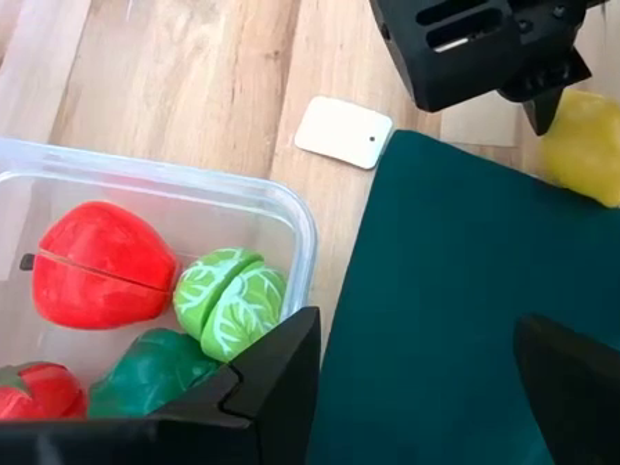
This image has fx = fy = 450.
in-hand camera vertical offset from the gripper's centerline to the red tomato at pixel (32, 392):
0.065 meters down.
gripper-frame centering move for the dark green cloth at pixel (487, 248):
0.050 meters to the right, 0.024 meters down.
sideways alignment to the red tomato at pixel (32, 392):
0.153 meters to the left.
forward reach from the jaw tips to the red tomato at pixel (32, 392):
0.060 meters.
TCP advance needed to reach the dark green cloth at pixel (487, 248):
0.126 meters.
